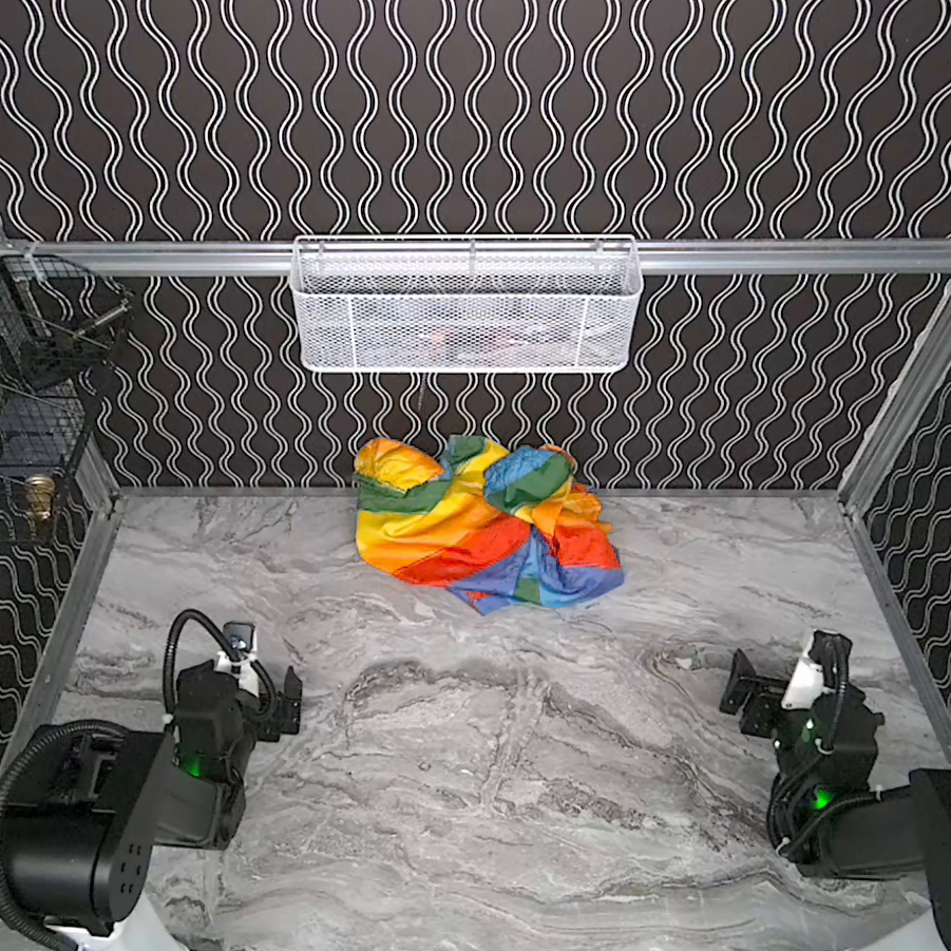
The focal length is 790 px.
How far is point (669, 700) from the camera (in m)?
1.00
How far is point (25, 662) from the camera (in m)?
1.04
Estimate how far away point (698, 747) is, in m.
0.95
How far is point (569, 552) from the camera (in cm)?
105.8
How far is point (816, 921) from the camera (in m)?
0.83
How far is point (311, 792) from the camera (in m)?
0.92
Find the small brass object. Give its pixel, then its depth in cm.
(40, 487), 82.9 cm
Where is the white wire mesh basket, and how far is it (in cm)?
(461, 308), 61.6 cm
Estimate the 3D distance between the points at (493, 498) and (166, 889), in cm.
65.1
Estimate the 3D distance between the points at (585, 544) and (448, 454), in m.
0.28
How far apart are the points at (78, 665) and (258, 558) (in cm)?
27.8
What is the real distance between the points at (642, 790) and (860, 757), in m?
0.28
